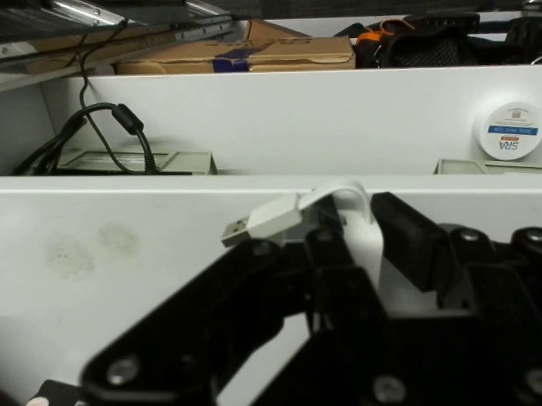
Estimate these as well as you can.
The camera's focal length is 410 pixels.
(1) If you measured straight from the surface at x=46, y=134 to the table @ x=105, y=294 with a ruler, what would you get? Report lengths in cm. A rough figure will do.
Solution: 35
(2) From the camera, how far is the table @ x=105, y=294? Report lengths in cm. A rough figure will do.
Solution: 20
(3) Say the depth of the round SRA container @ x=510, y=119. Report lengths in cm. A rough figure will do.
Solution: 42
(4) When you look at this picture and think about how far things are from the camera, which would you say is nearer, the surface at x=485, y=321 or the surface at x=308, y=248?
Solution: surface at x=485, y=321
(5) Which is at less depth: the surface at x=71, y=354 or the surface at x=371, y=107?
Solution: surface at x=71, y=354
